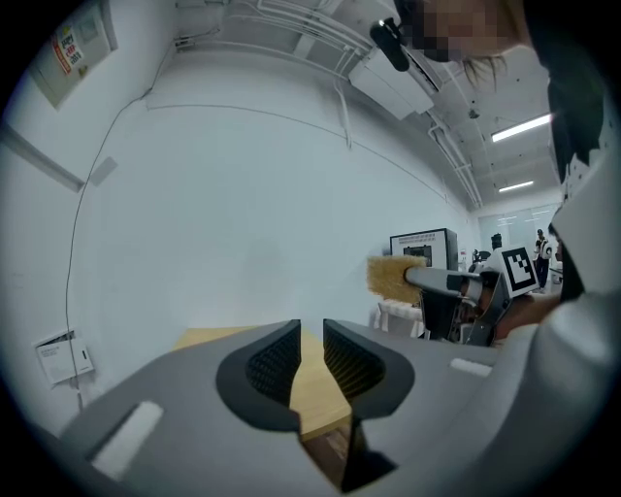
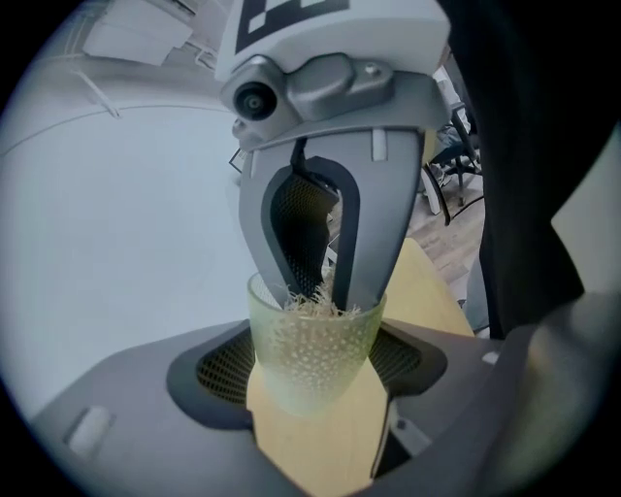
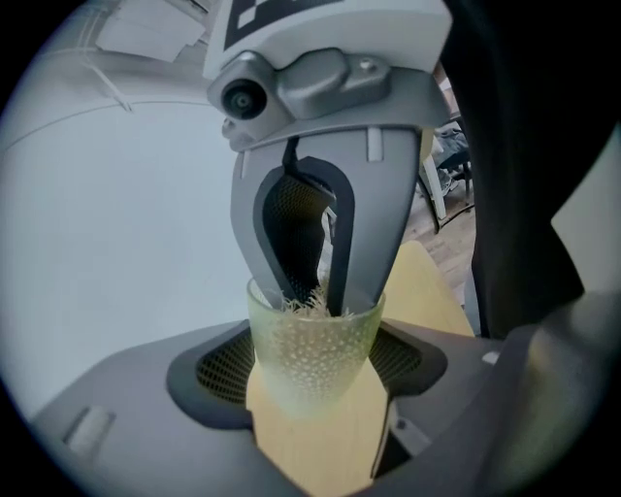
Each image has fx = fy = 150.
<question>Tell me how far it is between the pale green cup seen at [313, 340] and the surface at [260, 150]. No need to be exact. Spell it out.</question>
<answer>Ten centimetres.</answer>
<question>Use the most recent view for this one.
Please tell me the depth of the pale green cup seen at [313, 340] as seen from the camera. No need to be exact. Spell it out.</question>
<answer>Four centimetres.</answer>
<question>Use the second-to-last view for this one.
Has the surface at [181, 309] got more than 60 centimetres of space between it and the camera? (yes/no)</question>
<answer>No.</answer>
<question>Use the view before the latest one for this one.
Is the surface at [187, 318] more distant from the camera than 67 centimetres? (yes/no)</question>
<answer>No.</answer>
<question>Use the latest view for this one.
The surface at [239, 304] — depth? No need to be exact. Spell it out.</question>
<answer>Fifty-two centimetres.</answer>
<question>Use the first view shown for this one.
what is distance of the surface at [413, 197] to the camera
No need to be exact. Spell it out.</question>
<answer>One hundred forty-eight centimetres.</answer>
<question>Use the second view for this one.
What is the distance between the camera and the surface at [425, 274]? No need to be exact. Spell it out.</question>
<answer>Twenty-two centimetres.</answer>
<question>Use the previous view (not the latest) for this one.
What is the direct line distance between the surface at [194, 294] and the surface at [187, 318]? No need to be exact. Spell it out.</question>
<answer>Nine centimetres.</answer>
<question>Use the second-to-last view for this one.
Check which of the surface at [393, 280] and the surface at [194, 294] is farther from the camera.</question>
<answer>The surface at [194, 294].</answer>
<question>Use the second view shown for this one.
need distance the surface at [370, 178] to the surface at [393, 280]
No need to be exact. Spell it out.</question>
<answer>Twenty-six centimetres.</answer>
